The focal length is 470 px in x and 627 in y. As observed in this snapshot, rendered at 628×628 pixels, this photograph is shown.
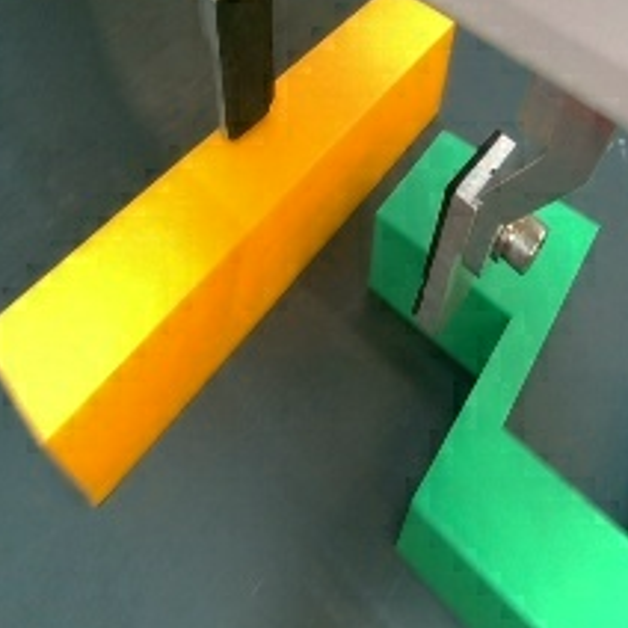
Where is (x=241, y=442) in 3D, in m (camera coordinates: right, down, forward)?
(-0.024, 0.032, 0.153)

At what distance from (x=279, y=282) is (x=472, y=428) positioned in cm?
8.1

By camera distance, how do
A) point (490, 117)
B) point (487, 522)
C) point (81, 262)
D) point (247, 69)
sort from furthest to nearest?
1. point (490, 117)
2. point (247, 69)
3. point (81, 262)
4. point (487, 522)

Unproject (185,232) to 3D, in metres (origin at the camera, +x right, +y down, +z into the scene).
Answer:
(-0.041, -0.019, 0.144)

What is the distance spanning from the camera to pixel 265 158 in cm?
16.0

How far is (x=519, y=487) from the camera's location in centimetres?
11.6

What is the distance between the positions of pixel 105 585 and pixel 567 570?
0.397 ft

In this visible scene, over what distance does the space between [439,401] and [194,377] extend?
8.3 cm

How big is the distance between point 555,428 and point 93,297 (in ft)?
0.489

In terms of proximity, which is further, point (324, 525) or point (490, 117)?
point (490, 117)

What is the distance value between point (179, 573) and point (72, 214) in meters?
0.107

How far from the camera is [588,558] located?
109mm

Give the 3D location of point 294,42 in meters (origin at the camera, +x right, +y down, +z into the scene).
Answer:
(-0.010, -0.103, 0.230)

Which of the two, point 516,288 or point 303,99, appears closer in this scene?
point 516,288

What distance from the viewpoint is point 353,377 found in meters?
0.164

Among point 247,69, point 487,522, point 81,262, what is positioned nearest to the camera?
point 487,522

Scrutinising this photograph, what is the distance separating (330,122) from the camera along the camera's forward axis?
0.169 metres

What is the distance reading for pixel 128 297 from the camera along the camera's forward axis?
13.3 centimetres

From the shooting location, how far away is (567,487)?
11.6cm

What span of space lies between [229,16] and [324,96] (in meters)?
0.043

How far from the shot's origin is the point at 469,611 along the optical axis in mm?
122

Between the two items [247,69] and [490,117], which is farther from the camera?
[490,117]

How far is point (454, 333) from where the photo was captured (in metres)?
0.160
